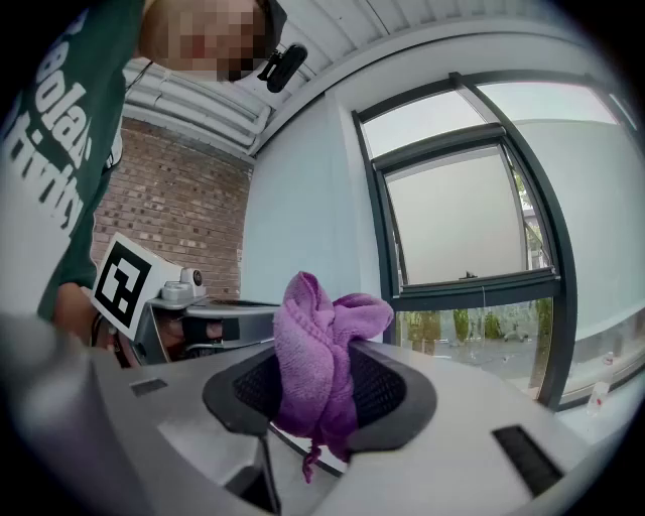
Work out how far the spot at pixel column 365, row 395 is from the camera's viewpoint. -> about 7.1 cm
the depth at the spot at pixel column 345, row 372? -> about 8.2 cm
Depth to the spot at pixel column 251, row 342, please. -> about 11.5 cm
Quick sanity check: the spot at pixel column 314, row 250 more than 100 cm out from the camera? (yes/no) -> no
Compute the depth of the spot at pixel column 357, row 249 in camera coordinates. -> about 55.7 cm
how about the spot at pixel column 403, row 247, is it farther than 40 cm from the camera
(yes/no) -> yes
